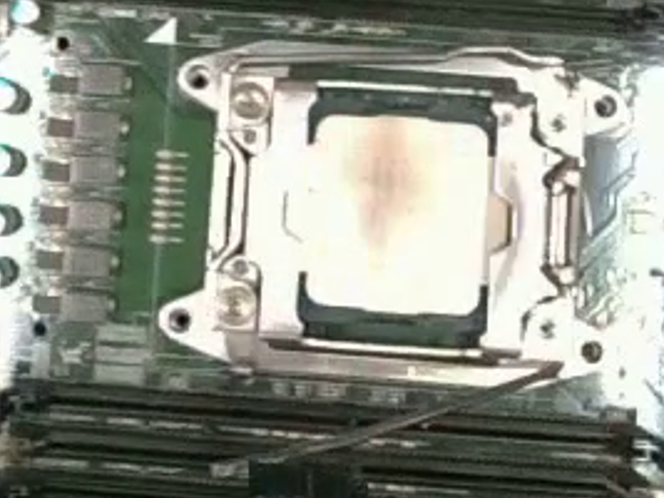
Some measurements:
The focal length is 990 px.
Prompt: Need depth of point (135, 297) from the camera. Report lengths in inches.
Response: 9.0 inches

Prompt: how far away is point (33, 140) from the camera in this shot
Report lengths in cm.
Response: 22.5 centimeters

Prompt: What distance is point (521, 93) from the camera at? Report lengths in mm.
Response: 226 millimeters

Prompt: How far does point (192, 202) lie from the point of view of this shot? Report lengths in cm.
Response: 22.9 centimeters

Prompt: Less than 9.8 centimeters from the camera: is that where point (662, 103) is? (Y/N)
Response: N

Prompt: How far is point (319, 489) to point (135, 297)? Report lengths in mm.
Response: 89 millimeters

